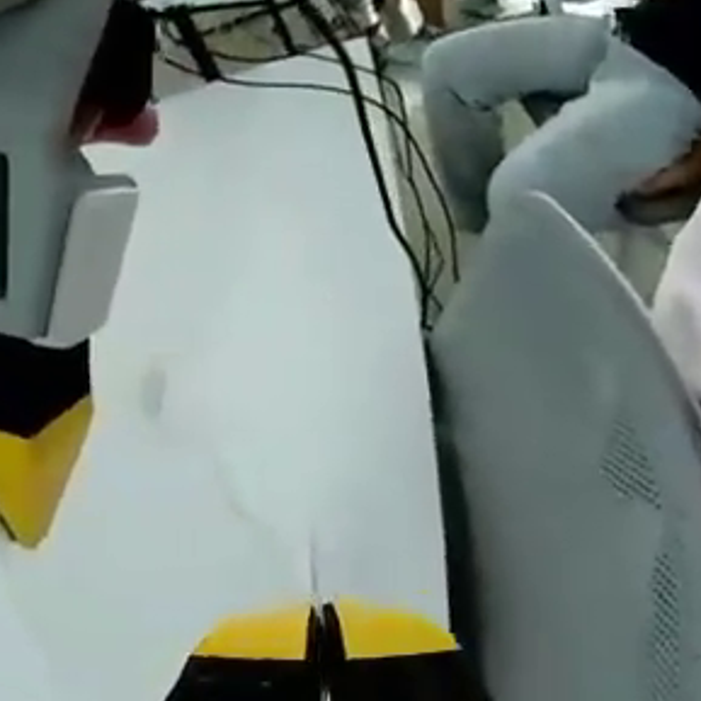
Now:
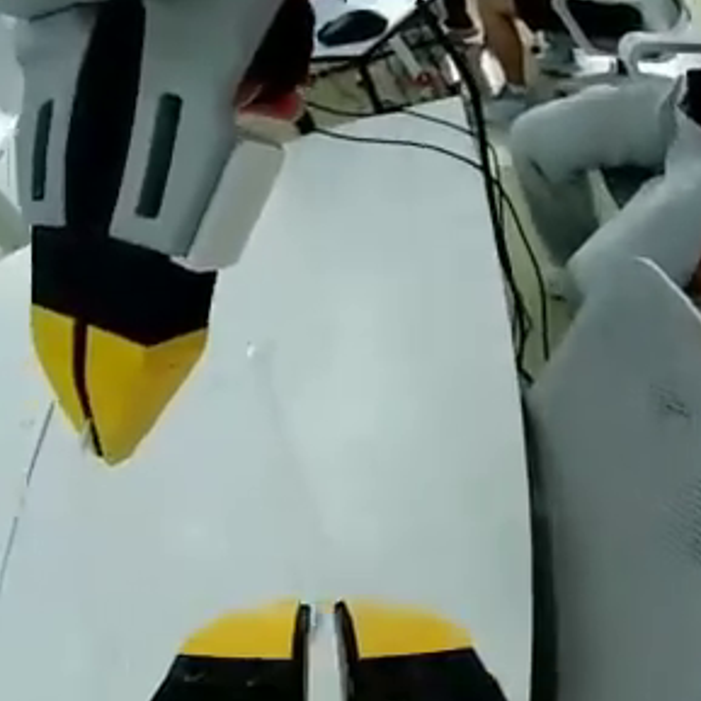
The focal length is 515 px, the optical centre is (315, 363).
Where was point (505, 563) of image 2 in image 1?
[419, 512]
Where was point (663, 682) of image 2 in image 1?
[588, 632]
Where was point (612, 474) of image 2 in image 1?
[521, 418]
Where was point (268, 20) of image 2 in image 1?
moved
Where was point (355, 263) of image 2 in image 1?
[256, 211]
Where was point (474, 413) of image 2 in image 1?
[379, 359]
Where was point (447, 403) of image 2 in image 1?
[352, 350]
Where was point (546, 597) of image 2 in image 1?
[465, 544]
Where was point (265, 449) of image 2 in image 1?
[173, 408]
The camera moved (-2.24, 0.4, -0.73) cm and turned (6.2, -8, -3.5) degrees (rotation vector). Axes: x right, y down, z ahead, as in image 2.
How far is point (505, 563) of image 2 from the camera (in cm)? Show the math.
In image 1: (419, 512)
Lens distortion: too large to triangulate
Depth by eye ~ 32.1 cm
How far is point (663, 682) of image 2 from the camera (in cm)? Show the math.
In image 1: (588, 632)
Lens distortion: too large to triangulate
Depth by eye ~ 18.7 cm
